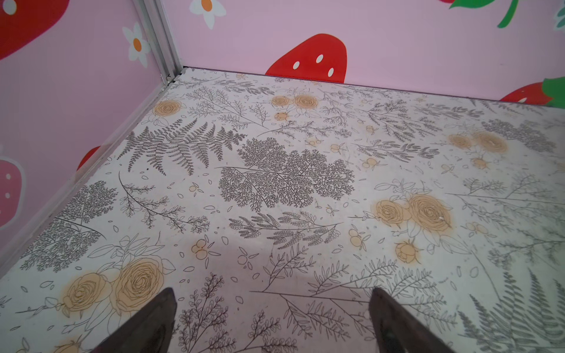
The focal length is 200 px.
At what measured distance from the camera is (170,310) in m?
0.088

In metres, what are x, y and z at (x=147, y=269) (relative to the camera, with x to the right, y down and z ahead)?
(-0.109, 0.067, 0.170)

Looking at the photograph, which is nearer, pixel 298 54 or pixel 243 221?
pixel 243 221

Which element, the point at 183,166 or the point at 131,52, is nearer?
the point at 183,166

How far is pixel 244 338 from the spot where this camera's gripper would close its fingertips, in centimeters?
7.5

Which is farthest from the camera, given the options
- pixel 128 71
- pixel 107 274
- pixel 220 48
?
pixel 220 48

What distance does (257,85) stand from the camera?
350 mm

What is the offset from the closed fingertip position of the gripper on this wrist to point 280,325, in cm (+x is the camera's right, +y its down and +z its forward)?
(0.5, 4.7, 5.4)

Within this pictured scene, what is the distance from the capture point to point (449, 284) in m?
0.166

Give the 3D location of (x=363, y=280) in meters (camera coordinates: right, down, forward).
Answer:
(0.076, 0.075, 0.167)

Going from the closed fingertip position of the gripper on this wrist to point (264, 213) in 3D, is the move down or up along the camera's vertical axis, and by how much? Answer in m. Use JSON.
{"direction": "up", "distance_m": 0.024}

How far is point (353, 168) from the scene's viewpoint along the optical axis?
240 mm

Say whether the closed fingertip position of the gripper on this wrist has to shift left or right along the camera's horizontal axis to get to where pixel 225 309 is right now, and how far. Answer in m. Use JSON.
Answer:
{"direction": "left", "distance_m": 0.037}

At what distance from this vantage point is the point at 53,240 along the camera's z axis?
18.4 cm

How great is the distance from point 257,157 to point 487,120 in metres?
0.355

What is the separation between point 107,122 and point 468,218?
19.11 inches

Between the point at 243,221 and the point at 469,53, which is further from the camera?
the point at 469,53

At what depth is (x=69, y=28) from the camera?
0.244 meters

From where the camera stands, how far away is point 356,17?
31.9cm

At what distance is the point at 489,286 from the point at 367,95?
0.282 meters

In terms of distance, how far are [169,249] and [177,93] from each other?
259 mm

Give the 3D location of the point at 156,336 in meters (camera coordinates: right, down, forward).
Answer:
(-0.046, 0.056, 0.078)

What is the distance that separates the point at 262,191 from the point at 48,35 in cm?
29.5

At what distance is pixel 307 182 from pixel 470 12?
35.3 cm

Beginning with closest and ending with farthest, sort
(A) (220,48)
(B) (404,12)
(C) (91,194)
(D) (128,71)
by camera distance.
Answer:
1. (C) (91,194)
2. (B) (404,12)
3. (D) (128,71)
4. (A) (220,48)

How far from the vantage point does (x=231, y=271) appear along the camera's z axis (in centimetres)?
17.0

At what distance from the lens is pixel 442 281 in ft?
0.549
